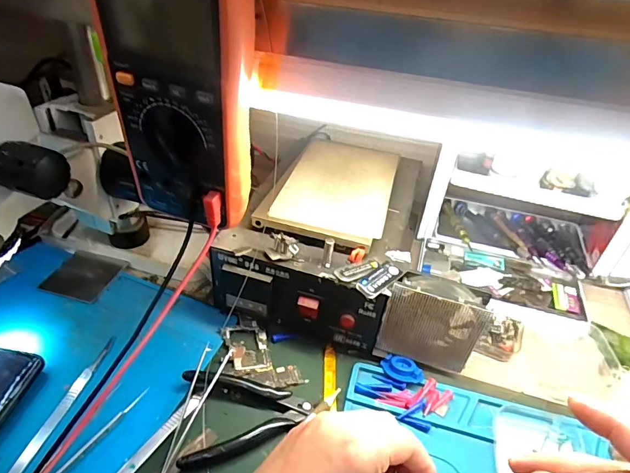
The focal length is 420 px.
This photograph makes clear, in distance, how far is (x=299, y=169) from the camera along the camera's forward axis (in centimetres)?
45.7

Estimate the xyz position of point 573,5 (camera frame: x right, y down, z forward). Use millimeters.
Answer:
(124, -111, 218)

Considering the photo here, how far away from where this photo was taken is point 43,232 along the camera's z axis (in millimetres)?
466

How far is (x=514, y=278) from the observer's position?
499 mm

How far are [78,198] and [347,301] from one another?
24.3 cm

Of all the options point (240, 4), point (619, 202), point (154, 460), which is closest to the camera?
point (240, 4)

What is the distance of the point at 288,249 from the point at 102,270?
9.33 inches

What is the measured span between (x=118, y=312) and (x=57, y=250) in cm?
11.6

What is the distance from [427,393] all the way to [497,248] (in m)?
0.244

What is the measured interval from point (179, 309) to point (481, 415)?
11.30 inches

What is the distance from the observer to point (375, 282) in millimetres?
344

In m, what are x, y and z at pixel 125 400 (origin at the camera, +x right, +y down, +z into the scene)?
(-0.156, 0.135, 0.334)

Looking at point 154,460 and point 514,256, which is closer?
point 154,460

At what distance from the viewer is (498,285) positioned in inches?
19.21

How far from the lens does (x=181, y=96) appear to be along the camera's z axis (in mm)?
249

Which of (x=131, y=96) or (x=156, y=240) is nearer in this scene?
(x=131, y=96)

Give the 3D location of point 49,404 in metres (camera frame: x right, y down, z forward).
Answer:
(-0.215, 0.136, 0.325)

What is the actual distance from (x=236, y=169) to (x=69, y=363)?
0.238 metres

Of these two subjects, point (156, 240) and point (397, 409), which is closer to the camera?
point (397, 409)

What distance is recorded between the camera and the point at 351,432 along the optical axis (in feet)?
0.768

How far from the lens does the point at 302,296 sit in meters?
0.372

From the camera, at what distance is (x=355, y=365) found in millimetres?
380

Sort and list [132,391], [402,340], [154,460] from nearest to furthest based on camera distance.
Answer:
1. [154,460]
2. [132,391]
3. [402,340]
